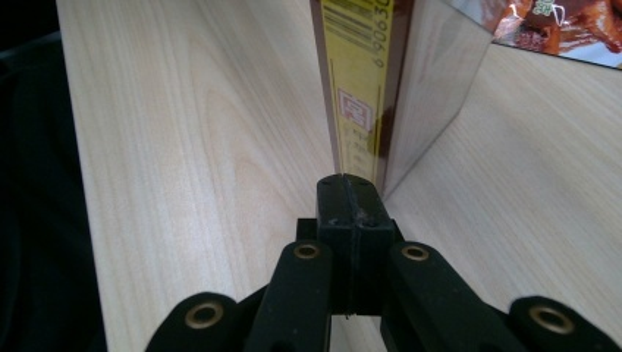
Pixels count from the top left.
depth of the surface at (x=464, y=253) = 0.114 m
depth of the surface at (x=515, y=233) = 0.115 m
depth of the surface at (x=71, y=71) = 0.178 m
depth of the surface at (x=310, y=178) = 0.133 m
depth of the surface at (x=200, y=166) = 0.142 m
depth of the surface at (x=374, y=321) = 0.102 m
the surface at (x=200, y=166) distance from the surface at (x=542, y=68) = 0.160 m
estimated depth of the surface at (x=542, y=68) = 0.143 m
